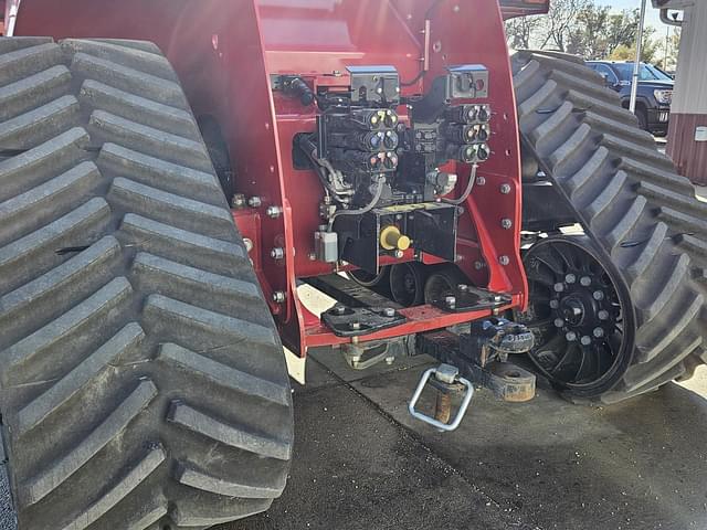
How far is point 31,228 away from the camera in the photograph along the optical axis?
2.00 m

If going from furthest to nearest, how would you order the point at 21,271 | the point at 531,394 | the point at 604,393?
1. the point at 604,393
2. the point at 531,394
3. the point at 21,271

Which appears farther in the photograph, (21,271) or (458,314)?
(458,314)

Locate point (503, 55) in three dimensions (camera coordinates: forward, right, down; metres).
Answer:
(3.32, 0.68, -0.95)

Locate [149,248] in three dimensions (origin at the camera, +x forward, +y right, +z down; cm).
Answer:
(207, -58, -5)

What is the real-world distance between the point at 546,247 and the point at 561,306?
12.9 inches

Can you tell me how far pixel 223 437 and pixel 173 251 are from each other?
55 centimetres

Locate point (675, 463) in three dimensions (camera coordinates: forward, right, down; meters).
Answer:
(3.36, 1.48, 0.91)

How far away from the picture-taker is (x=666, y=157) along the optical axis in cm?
393

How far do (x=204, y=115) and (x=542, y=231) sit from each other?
2086 mm

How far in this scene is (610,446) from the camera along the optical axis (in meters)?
3.49

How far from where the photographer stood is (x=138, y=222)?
2.06 m

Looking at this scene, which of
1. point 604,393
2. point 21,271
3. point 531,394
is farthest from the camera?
point 604,393

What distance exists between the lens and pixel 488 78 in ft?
11.2

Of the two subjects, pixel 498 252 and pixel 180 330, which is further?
pixel 498 252

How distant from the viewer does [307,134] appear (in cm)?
331

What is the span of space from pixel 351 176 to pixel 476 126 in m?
0.58

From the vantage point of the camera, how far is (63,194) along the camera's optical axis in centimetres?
204

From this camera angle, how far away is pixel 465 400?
9.59 ft

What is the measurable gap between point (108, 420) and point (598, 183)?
2.62 metres

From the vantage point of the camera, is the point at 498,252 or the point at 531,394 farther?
the point at 498,252

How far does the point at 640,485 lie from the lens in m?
3.18

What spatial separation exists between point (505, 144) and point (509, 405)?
1418mm
